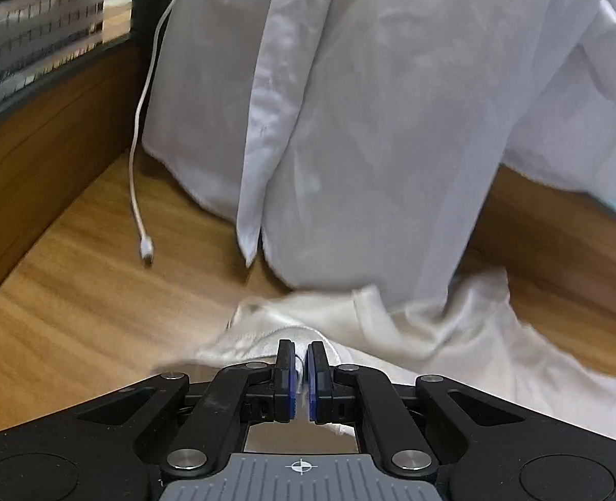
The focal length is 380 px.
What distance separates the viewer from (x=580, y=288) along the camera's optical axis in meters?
0.422

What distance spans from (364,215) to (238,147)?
0.426ft

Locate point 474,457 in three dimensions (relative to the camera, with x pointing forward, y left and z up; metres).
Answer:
(0.057, -0.030, -0.037)

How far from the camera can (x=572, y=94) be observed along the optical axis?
0.832 ft

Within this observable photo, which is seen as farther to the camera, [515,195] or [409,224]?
[515,195]

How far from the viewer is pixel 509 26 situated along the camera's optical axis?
0.587 ft

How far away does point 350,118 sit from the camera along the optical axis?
24.4 cm

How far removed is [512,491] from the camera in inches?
1.82

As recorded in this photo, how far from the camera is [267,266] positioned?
335 millimetres

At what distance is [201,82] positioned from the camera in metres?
0.304

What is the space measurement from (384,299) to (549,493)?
25.4 cm

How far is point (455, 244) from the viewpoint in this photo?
0.267m

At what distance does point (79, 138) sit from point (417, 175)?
0.294 meters

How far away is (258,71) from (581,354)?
45.9cm

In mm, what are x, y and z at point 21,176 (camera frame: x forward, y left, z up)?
(239, 229, 60)

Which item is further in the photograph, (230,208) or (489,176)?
(230,208)

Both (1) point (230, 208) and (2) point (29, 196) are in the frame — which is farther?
(1) point (230, 208)

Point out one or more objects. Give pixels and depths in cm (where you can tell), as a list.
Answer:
- wooden desk (65, 309): 25.4 cm
- cream satin garment (484, 351): 30.8 cm
- white charging cable (146, 248)
